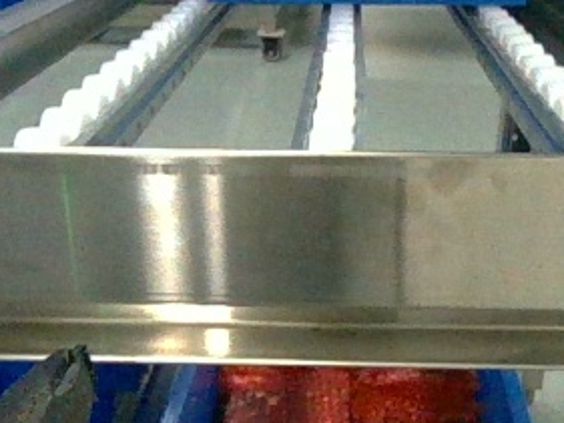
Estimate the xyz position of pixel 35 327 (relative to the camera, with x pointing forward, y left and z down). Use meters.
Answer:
(0.361, 0.107, 0.051)

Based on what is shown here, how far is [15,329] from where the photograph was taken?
14.26 inches

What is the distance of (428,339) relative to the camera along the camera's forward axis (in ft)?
1.111

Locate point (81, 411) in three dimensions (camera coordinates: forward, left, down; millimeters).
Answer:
(97, 23, 24)

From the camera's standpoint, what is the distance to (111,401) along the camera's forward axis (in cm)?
103.0

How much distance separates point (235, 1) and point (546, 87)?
0.370m

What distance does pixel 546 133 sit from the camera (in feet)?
1.517

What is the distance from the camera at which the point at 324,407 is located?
0.867 metres

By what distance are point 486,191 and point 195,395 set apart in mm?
592

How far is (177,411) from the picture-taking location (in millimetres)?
772

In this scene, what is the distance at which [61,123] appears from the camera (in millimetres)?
429

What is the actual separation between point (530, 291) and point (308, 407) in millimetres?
583

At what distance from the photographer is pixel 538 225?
30.5cm

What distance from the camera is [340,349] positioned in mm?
343

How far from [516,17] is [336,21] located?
21.5 cm

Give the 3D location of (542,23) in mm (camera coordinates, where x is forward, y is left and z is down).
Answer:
(761, -253, -183)
